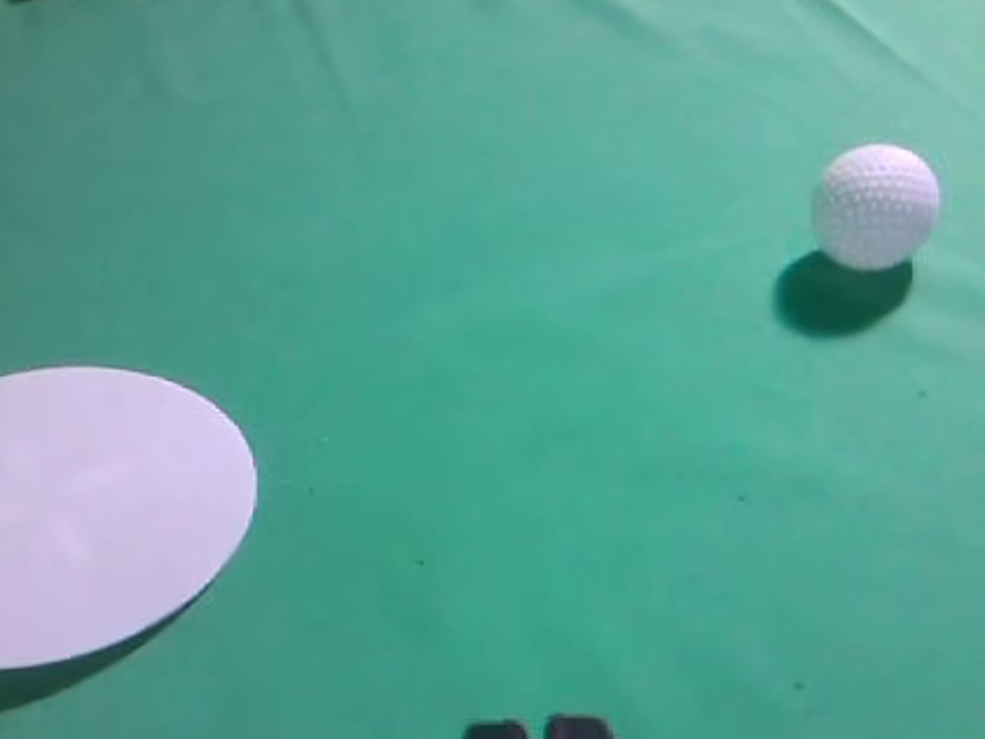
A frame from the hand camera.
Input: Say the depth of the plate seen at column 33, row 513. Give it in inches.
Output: 13.0 inches
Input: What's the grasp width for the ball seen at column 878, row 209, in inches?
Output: 1.5 inches
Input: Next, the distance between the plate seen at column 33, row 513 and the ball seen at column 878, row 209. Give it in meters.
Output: 0.269 meters
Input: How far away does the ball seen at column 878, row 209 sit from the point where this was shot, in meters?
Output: 0.359 meters
